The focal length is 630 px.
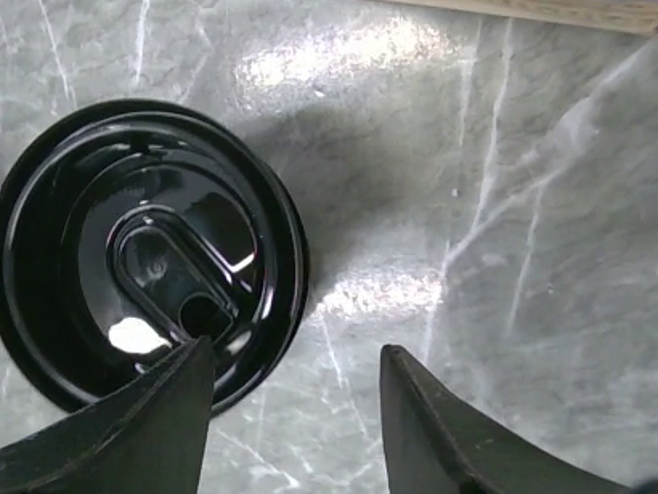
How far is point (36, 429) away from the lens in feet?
1.05

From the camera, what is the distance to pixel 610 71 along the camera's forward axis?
0.701 ft

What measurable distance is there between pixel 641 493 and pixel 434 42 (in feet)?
0.69

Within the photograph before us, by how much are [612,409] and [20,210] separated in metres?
0.22

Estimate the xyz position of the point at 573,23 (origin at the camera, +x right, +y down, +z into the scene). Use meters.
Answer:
(0.080, -0.073, 0.210)

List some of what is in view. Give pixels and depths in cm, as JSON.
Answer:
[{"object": "black lid", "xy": [146, 278], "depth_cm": 18.3}, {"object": "marbled table", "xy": [580, 294], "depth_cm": 23.3}]

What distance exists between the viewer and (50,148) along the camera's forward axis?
169 mm

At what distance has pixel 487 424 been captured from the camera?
0.10 meters

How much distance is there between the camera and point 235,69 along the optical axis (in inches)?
9.74

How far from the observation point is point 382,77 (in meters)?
0.23

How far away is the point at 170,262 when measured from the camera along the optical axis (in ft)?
0.59

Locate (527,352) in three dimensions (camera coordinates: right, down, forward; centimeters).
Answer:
(7.7, 4.1, 24.3)

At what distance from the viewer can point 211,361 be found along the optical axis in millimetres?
146

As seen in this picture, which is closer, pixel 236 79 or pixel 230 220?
pixel 230 220

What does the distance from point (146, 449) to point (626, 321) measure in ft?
0.64

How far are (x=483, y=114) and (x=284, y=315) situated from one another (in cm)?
11.0

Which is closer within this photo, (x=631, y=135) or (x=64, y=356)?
(x=64, y=356)

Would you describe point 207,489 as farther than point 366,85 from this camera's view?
Yes
